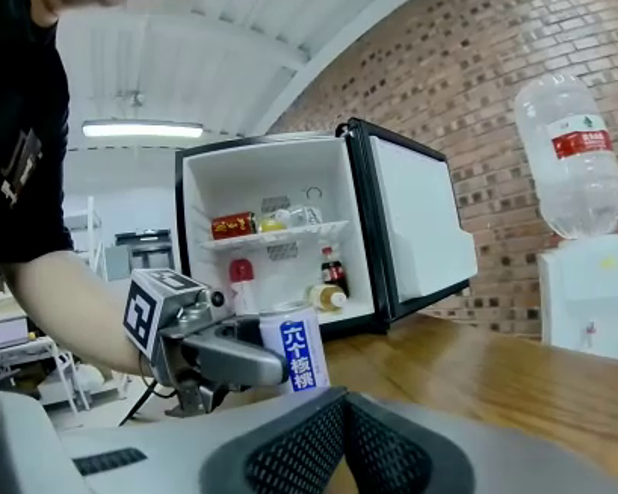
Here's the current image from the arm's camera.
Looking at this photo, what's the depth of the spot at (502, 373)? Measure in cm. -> 18.0
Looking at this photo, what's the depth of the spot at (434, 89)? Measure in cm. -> 97.5
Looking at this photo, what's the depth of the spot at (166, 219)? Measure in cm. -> 453.9
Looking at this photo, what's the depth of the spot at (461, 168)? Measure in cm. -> 91.0
